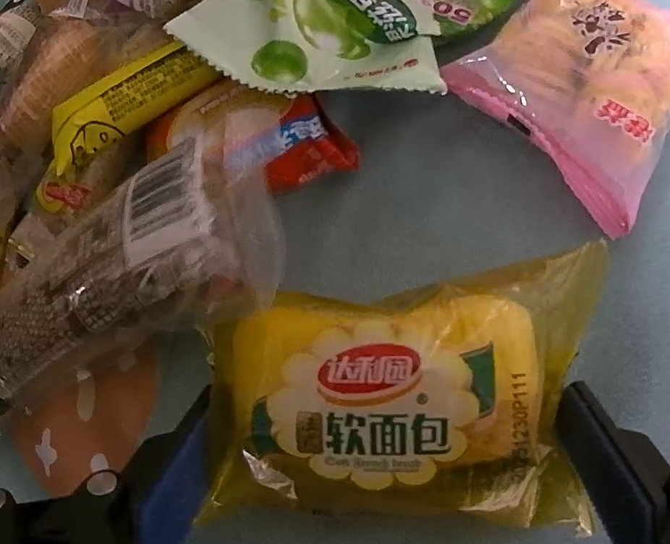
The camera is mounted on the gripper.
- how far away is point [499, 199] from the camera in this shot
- Around 5.0 in.
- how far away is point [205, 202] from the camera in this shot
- Around 3.9 in.
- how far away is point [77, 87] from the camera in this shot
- Around 5.4 in.
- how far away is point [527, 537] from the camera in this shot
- Around 3.7 in.
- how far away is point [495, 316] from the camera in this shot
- Around 3.5 in.
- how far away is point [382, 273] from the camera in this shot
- Around 5.1 in.
